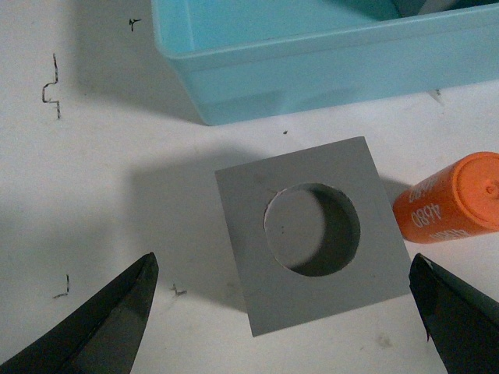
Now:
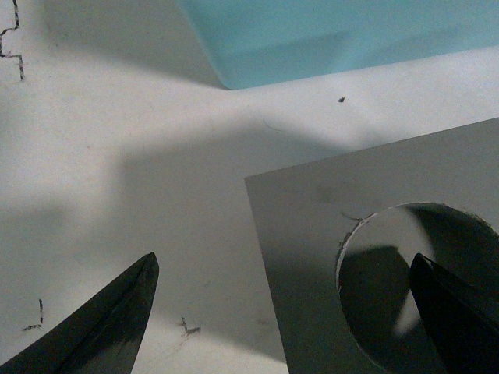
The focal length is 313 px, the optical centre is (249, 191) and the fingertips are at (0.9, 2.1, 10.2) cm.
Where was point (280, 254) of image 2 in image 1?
[234, 213]
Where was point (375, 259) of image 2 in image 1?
[290, 217]
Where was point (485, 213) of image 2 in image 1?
[342, 187]
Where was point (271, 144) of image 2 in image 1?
[238, 162]
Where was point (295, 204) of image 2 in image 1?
[243, 185]
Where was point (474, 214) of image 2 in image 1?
[337, 188]
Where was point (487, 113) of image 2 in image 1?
[376, 136]
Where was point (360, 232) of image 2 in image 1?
[278, 200]
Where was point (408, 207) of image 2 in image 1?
[307, 189]
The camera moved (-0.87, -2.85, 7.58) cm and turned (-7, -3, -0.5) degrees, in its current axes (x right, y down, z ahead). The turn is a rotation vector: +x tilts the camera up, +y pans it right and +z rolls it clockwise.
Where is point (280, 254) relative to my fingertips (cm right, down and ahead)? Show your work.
Same point in image 1: (234, 213)
Lens distortion: small
Without the rotation = (234, 213) rotated by (7, 3, 0.5) degrees = (250, 175)
Shift in y = 175 - 254 = -79 px
Pixels from centre = 175 - 191 = -16 px
Depth = (focal length * move down - pixels from centre * move ahead) / shift = (313 * (-2.85) - (-16) * 7.58) / (-79) = (-892.05 - (-121.28)) / (-79) = -770.77 / (-79) = 9.8 cm
Right of the camera = (x - centre x) * depth / focal length = (280 - 249) * 9.8 / 313 = 1.0 cm
Down from the camera = (y - centre y) * depth / focal length = (254 - 191) * 9.8 / 313 = 2.0 cm
From the fingertips = (right, down, depth) - fingertips = (1.0, 2.0, 9.8) - (0.9, 2.1, 10.2) = (0.1, -0.1, -0.4) cm
Would closing now pinch that exact spot? yes
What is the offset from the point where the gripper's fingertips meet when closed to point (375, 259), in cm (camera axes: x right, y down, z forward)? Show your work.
Same point in image 1: (290, 217)
Lens distortion: small
Without the rotation = (290, 217) rotated by (7, 3, 0.5) degrees = (307, 179)
Shift in y = 179 - 259 = -80 px
Pixels from centre = 179 - 191 = -12 px
Depth = (focal length * move down - pixels from centre * move ahead) / shift = (313 * (-2.85) - (-12) * 7.58) / (-80) = (-892.05 - (-90.96)) / (-80) = -801.09 / (-80) = 10.0 cm
Right of the camera = (x - centre x) * depth / focal length = (375 - 249) * 10.0 / 313 = 4.0 cm
Down from the camera = (y - centre y) * depth / focal length = (259 - 191) * 10.0 / 313 = 2.2 cm
From the fingertips = (right, down, depth) - fingertips = (4.0, 2.2, 10.0) - (0.9, 2.1, 10.2) = (3.1, 0.1, -0.2) cm
Would closing now pinch that exact spot? maybe
